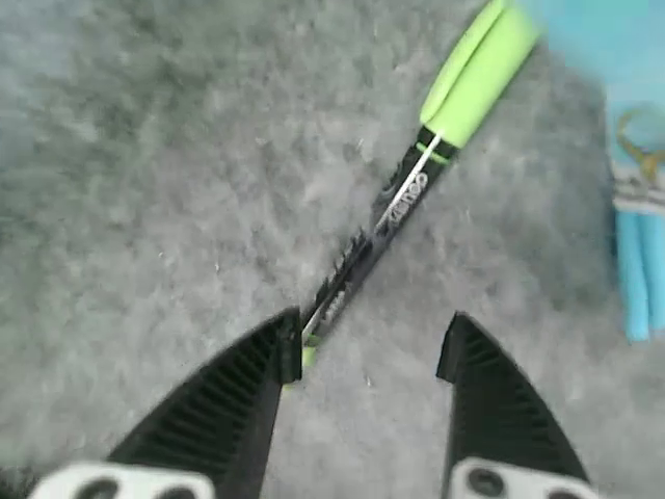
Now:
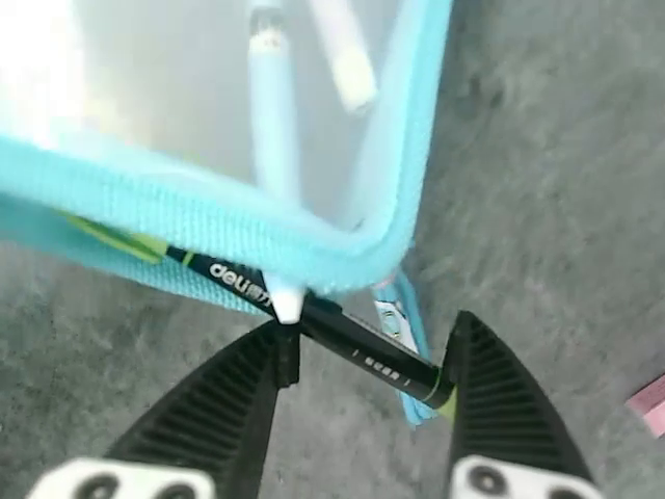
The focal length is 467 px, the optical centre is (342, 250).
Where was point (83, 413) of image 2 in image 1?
[57, 251]
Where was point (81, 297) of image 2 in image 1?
[39, 37]
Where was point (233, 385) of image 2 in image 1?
on the gripper
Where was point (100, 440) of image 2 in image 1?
[88, 298]
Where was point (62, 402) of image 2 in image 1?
[22, 232]
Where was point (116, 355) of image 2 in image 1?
[108, 158]
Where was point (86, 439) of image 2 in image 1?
[66, 295]
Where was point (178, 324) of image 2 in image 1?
[218, 110]
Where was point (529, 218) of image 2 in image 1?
out of view
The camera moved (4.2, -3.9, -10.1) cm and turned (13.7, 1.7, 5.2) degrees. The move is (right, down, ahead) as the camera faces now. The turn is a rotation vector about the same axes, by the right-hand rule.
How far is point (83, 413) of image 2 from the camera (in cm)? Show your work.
Match in image 1: (57, 251)
Lens distortion: small
Without the rotation = (57, 251) rotated by (-13.7, -1.7, -5.2) degrees = (33, 394)
Shift in x = 33 - 83 = -50 px
Pixels from centre = 33 - 342 = -309 px
Depth = (focal length · move right - pixels from centre · move ahead) / shift = (467 · 4.2 - (-309) · (-10.1)) / (-50) = (1961.4 - 3120.9) / (-50) = -1159.5 / (-50) = 23.2 cm
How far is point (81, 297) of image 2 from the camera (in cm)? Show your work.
Match in image 1: (39, 37)
Lens distortion: small
Without the rotation = (39, 37) rotated by (-13.7, -1.7, -5.2) degrees = (28, 185)
Shift in y = 185 - 297 = -112 px
Pixels from centre = 185 - 250 = -65 px
Depth = (focal length · move down - pixels from centre · move ahead) / shift = (467 · (-3.9) - (-65) · (-10.1)) / (-112) = (-1821.3 - 656.5) / (-112) = -2477.8 / (-112) = 22.1 cm
